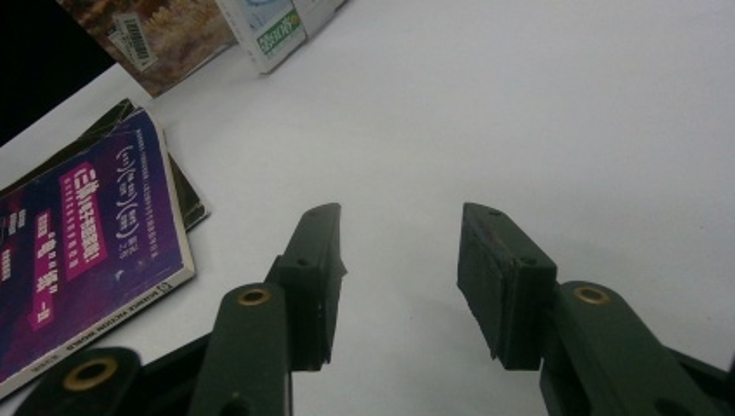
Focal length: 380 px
* **depth of the spot at pixel (x=392, y=59) (metres):** 0.260
* **lens-to-spot at pixel (x=730, y=196) distance (metres):** 0.128
* **estimated 3D distance, the spot at pixel (x=555, y=156) to the spot at pixel (x=730, y=196) (metres):** 0.058
* **the spot at pixel (x=245, y=97) camera range (metres):** 0.297
* **farthest of the spot at pixel (x=189, y=366) and the spot at pixel (x=503, y=117):** spot at pixel (x=503, y=117)
